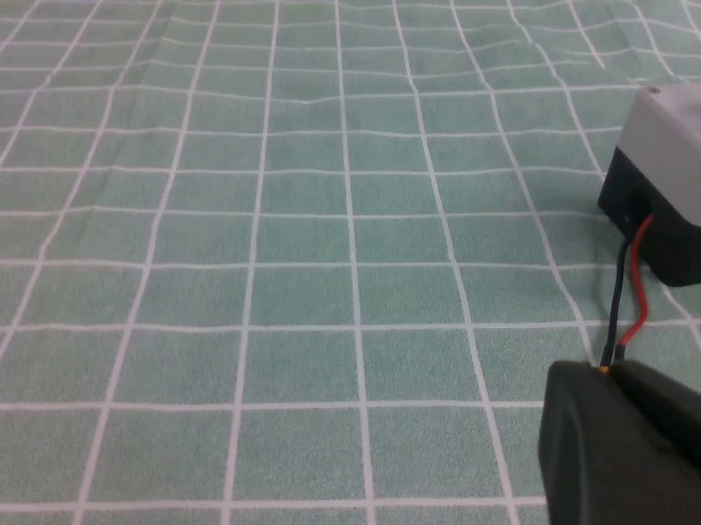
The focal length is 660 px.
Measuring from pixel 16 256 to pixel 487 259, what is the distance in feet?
0.731

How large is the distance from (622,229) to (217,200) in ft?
0.677

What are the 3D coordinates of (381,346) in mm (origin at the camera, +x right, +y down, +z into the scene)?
(16, 31, 276)

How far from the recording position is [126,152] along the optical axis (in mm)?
381

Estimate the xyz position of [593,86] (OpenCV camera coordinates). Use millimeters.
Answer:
(163, -121, 437)

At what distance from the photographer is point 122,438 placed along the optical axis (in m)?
0.243

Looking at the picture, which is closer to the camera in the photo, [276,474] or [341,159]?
[276,474]

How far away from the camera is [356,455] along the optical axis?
9.40 inches

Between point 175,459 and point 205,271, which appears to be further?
point 205,271

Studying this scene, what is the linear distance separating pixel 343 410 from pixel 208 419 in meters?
0.051

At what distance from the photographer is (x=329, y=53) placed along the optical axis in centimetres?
47.9

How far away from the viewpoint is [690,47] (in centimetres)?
49.9

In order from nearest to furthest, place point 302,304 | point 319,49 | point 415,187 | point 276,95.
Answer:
point 302,304
point 415,187
point 276,95
point 319,49

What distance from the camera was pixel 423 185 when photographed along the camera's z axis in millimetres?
361

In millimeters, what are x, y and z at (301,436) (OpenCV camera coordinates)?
(-15, 61, 244)

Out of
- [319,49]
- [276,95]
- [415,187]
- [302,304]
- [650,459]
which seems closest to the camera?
[650,459]

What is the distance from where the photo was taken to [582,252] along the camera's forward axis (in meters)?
0.322

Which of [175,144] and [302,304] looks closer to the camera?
[302,304]

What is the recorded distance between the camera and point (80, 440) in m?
0.242

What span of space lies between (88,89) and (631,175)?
1.094ft

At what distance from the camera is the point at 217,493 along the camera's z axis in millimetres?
228
